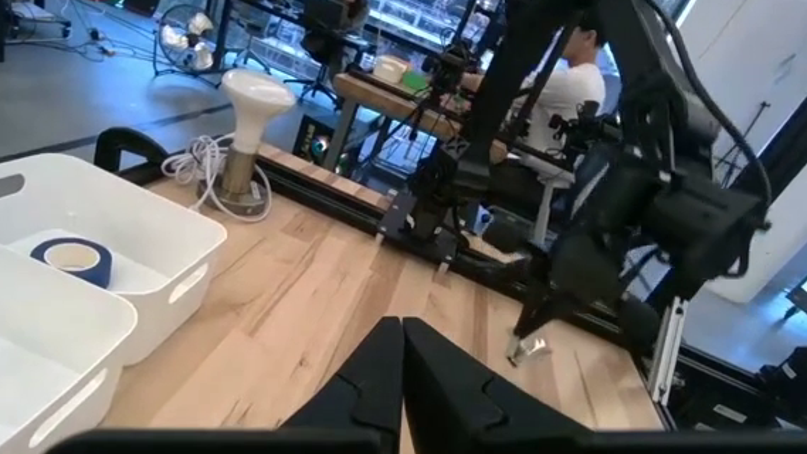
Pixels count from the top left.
Input: Which side of the fingers is the blue tape roll on, and how far over?
Output: Roughly 26 centimeters left for the blue tape roll.
